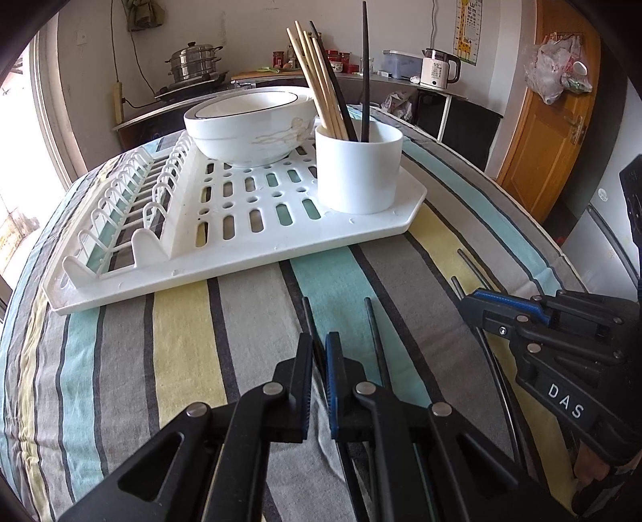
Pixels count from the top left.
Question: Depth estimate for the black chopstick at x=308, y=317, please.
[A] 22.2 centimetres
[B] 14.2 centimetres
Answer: [B] 14.2 centimetres

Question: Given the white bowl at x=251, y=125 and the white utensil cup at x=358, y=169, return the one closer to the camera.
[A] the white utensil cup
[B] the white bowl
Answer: [A] the white utensil cup

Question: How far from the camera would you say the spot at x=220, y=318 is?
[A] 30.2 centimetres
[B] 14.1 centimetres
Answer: [B] 14.1 centimetres

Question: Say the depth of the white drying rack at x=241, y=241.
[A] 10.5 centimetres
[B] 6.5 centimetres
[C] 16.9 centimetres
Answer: [C] 16.9 centimetres

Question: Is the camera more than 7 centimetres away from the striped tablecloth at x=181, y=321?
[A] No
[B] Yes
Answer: [B] Yes

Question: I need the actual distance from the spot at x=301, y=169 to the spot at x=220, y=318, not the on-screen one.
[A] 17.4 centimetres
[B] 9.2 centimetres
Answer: [A] 17.4 centimetres

